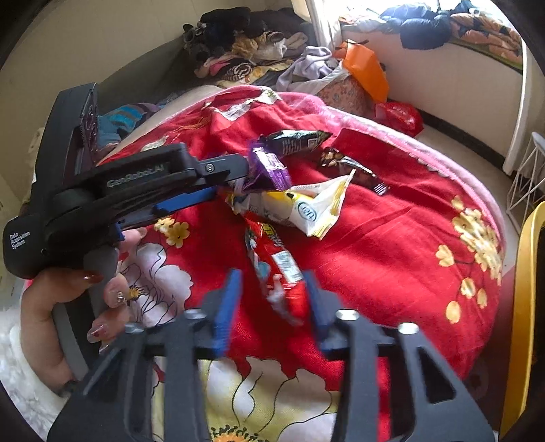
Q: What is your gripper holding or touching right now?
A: Your gripper appears to be holding a red wrapper that hangs down between its jaws.
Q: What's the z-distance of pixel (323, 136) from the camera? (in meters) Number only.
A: 0.196
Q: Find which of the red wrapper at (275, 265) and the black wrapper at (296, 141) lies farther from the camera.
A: black wrapper
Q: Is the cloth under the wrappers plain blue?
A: No, the cloth is mainly red with a floral pattern.
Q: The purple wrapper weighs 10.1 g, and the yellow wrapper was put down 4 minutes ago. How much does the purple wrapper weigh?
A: 10.1 g
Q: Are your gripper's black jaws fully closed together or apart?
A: Apart
